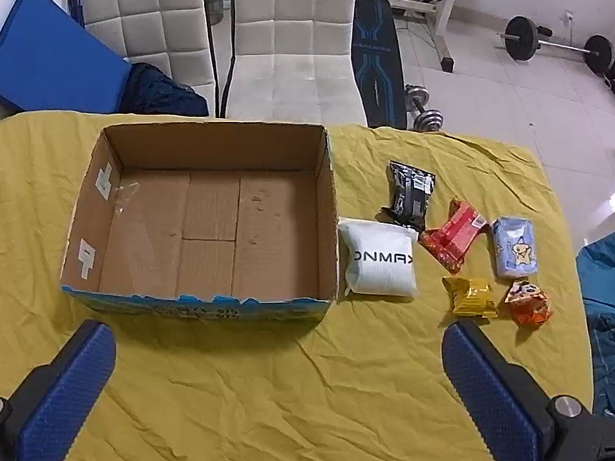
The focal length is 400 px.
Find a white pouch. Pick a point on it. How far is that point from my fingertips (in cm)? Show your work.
Where the fingertips would meet: pixel (277, 308), depth: about 13.1 cm
White pouch: pixel (377, 260), depth: about 52.3 cm
Forward = object depth - fingertip depth = 52.3 - 13.1 = 39.2 cm
Right of the fingertips: about 13.5 cm
Down from the fingertips: about 4.0 cm
Total distance = sqrt(forward^2 + right^2 + down^2) = sqrt(39.2^2 + 13.5^2 + 4.0^2) = 41.7 cm
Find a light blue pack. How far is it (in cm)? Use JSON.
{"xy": [517, 248], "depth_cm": 55.2}
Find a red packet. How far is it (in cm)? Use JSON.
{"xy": [451, 234], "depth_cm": 56.8}
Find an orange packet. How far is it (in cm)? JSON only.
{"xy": [529, 302], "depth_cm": 49.2}
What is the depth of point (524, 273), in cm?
53.4
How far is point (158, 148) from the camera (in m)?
0.590
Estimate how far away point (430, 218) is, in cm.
61.2
